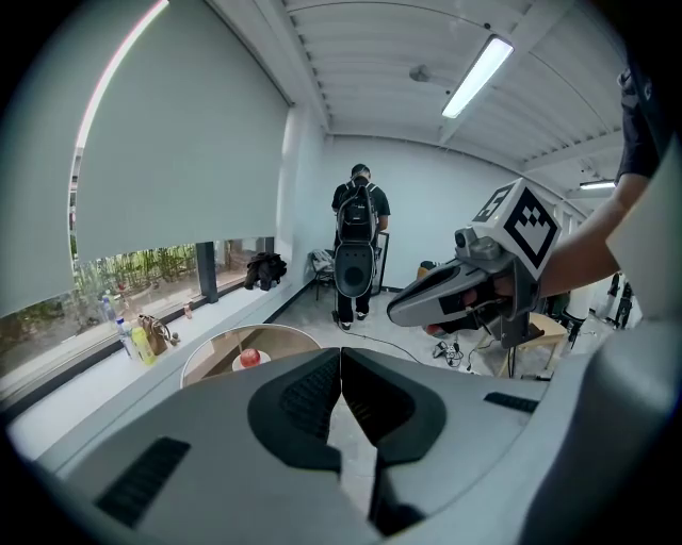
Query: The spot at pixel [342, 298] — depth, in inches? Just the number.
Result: 67.6
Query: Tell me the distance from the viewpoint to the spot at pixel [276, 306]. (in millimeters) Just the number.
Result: 1767
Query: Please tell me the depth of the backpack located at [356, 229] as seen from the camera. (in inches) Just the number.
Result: 53.6
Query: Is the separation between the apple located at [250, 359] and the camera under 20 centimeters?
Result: nope
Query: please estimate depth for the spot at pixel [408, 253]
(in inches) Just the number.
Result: 114.1
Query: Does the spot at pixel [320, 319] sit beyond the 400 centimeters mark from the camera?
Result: nope
